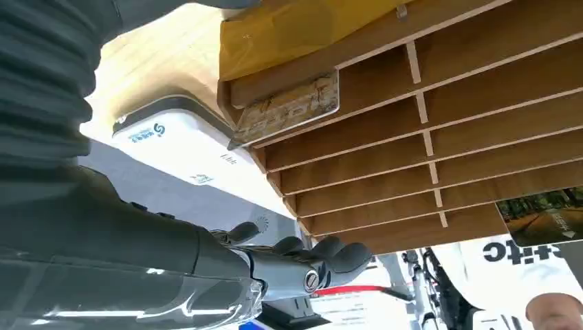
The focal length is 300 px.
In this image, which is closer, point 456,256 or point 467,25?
point 467,25

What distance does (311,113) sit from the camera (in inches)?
4.88

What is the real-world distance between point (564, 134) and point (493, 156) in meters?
0.036

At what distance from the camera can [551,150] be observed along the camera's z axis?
0.546 feet

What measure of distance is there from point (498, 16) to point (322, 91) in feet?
0.301

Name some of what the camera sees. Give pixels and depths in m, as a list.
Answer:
- patterned card (289, 107): 0.138 m

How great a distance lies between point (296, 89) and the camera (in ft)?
0.488

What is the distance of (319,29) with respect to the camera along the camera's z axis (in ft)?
0.486

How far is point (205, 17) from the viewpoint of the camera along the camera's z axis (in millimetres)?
189

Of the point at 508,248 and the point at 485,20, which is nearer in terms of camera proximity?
the point at 485,20

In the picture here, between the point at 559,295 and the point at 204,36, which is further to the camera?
the point at 559,295

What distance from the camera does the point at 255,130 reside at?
0.449 ft

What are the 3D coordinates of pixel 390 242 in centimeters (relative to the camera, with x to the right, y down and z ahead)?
(7.9, 6.1, 24.0)

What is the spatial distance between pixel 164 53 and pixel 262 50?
0.091 m

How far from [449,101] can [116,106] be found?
25.0cm

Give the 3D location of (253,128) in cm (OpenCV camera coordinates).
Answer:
(-1.8, -1.8, 13.9)

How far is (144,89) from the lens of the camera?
0.774 ft

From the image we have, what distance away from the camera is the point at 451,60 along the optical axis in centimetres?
14.2
